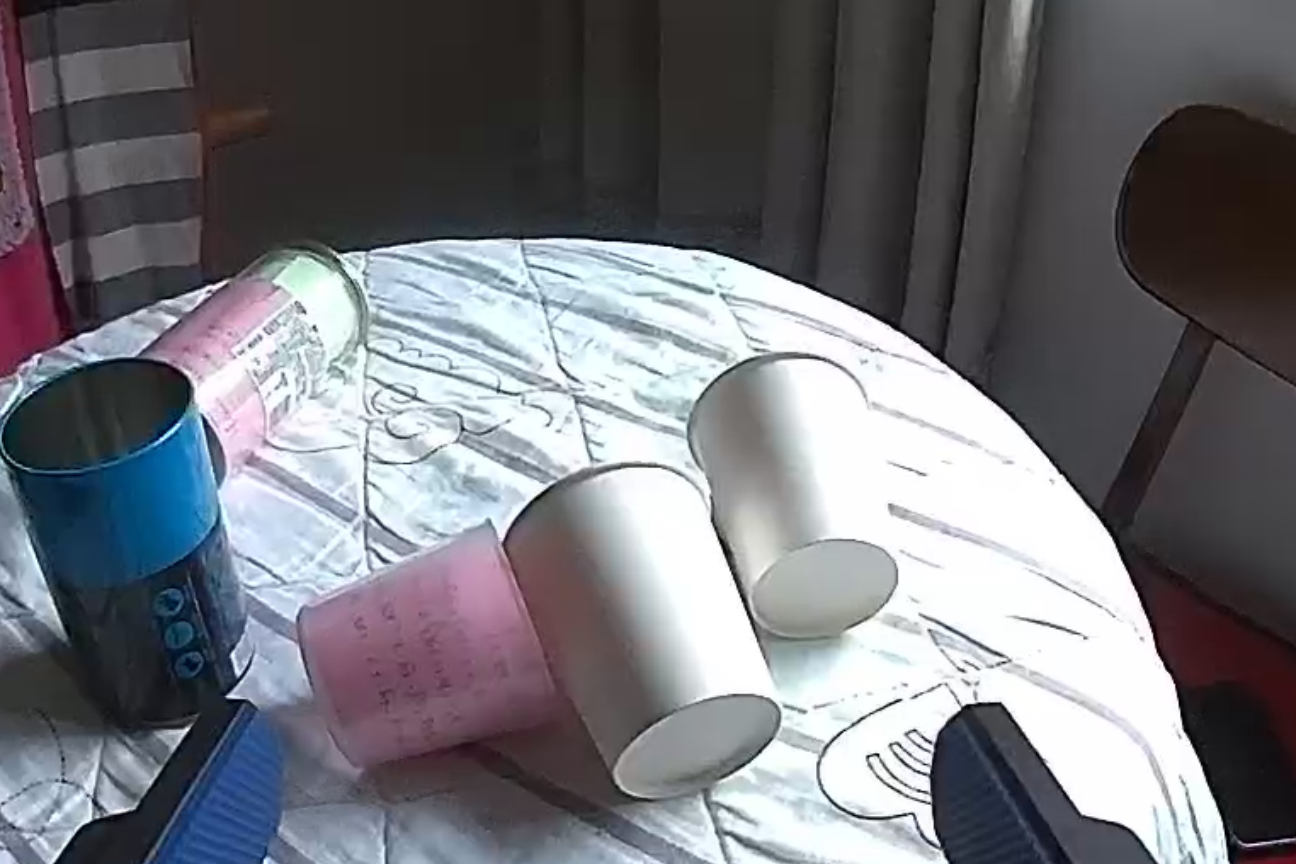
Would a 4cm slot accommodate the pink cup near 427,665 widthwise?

No

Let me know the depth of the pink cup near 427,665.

~29.2cm

